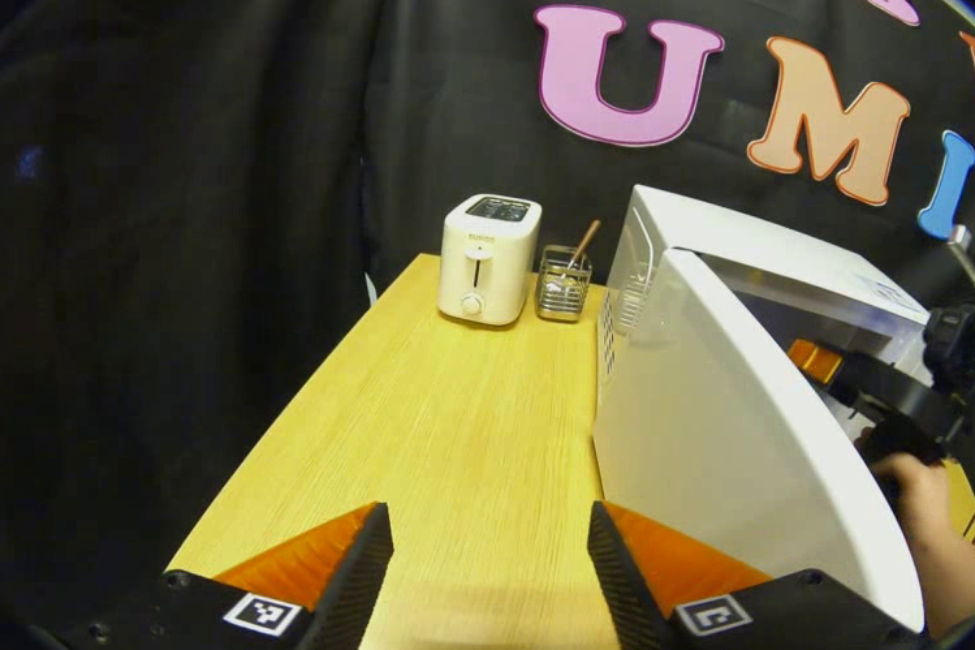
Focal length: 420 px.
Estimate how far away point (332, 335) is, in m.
0.820
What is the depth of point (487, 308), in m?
0.587
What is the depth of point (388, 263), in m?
0.838
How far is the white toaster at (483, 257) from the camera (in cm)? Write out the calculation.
Real size ≈ 12.4 cm
Edge pixels: (442, 251), (531, 265)
Size in pixels = √((531 - 442)² + (265 - 251)²) = 90 px
Depth = focal length × real size / size in pixels = 420 × 12.4 / 90 = 57.9 cm
